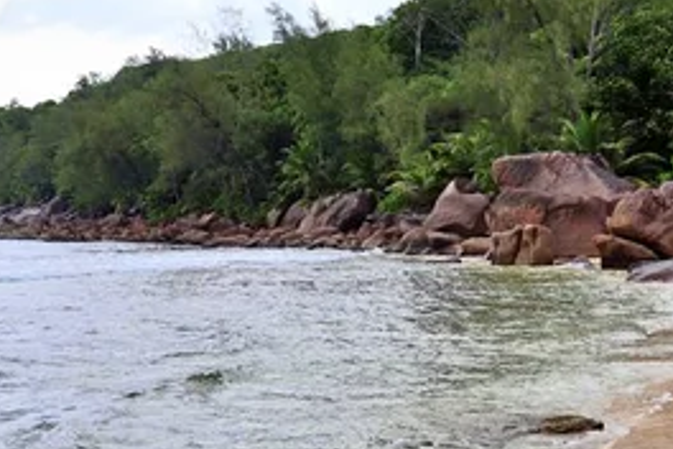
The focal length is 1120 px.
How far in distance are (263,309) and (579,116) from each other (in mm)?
24770

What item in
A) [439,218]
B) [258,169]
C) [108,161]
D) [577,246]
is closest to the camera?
[577,246]

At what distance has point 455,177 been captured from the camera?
140 feet

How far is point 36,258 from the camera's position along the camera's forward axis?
3709 centimetres

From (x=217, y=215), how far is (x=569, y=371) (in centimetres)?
4930

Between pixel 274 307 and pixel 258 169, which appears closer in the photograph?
pixel 274 307

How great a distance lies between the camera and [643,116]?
39041 millimetres

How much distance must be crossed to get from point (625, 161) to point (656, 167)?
1.37 m

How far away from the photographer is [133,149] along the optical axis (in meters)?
67.8

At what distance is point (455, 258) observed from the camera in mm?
30877

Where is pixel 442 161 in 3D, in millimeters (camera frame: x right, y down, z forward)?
(4115, -2425, 43340)

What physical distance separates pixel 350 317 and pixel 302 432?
24.7 feet

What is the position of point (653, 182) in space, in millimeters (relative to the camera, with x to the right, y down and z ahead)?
(10669, -1414, 37242)

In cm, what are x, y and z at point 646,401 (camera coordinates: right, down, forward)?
(225, 128, 802)

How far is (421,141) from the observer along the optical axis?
46153mm

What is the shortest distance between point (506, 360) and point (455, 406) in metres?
2.41

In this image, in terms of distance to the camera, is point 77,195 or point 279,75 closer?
point 279,75

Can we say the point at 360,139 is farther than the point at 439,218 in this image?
Yes

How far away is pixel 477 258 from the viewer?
30.2 m

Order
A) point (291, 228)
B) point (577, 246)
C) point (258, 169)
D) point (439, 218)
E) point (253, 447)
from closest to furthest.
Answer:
point (253, 447)
point (577, 246)
point (439, 218)
point (291, 228)
point (258, 169)

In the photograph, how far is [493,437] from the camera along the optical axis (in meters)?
6.93

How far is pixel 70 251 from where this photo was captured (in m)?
45.2

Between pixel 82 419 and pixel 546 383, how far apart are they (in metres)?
3.67
